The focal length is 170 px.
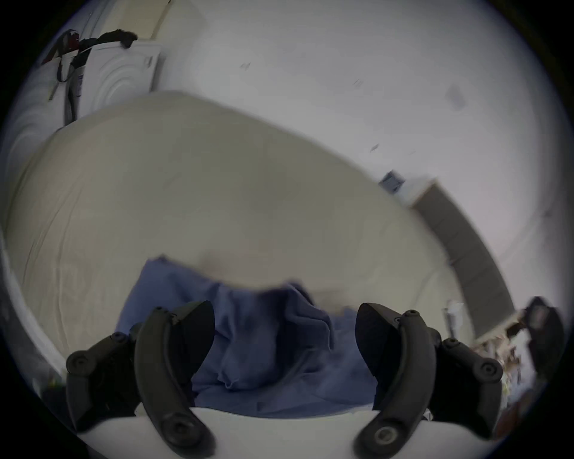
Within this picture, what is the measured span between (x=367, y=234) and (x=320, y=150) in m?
0.557

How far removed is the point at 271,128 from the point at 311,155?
0.806 feet

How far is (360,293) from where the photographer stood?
10.82 inches

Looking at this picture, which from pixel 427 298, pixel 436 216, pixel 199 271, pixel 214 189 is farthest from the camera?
pixel 436 216

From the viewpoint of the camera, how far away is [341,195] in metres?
0.496

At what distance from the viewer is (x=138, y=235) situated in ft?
0.513

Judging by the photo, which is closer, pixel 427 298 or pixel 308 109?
pixel 427 298

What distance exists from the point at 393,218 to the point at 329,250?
20.03 inches

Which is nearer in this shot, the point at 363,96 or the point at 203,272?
the point at 203,272

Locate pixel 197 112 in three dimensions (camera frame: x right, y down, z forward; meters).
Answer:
(-0.331, -0.435, 0.470)

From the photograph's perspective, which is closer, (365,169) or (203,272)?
(203,272)

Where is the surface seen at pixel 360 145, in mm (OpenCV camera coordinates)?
(478, -557, 957)

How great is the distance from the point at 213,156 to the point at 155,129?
0.206 meters

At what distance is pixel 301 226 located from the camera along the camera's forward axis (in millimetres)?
310

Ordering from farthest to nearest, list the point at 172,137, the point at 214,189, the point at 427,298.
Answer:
the point at 427,298
the point at 172,137
the point at 214,189

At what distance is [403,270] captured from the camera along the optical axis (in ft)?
1.332

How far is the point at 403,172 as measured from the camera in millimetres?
1050

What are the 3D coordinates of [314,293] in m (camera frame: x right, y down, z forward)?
(0.039, 0.091, 0.233)

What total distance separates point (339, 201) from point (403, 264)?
0.913 ft

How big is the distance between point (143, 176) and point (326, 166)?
591 mm

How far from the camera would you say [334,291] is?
0.252 m

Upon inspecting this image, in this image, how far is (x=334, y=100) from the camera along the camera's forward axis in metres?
0.778

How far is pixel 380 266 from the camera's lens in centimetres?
35.9
